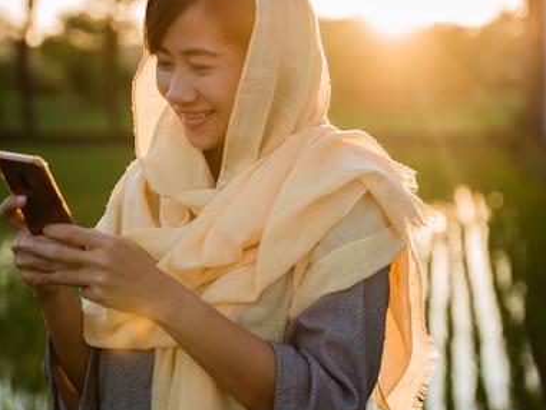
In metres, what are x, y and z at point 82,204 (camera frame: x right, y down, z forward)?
(-2.03, -0.01, 11.14)

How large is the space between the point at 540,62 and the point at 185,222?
57.5 ft

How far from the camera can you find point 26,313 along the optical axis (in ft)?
18.9

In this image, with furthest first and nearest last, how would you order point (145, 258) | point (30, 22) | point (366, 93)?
point (366, 93) > point (30, 22) > point (145, 258)

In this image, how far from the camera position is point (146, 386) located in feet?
5.18

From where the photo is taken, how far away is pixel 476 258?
25.8ft

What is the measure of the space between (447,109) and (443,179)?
26051 mm

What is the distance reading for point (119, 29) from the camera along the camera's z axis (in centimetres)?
3067

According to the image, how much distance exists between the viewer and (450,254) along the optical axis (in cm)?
780

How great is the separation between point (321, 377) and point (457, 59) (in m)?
44.7

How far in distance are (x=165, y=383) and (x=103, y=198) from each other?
414 inches

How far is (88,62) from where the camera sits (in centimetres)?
4081

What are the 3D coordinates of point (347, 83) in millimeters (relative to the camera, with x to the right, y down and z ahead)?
(2887, -4691, 40460)

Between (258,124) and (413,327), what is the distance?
47 cm

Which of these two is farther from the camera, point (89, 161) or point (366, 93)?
point (366, 93)

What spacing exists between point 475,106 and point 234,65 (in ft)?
131

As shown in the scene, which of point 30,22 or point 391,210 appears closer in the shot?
point 391,210

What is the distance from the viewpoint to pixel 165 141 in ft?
5.57

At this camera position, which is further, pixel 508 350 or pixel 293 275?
pixel 508 350

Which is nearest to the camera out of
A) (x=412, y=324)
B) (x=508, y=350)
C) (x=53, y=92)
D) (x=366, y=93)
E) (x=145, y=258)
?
(x=145, y=258)

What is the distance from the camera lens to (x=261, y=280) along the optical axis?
1489mm

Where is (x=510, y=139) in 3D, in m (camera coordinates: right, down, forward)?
(4.70, -1.29, 20.70)

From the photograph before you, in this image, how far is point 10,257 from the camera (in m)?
7.75
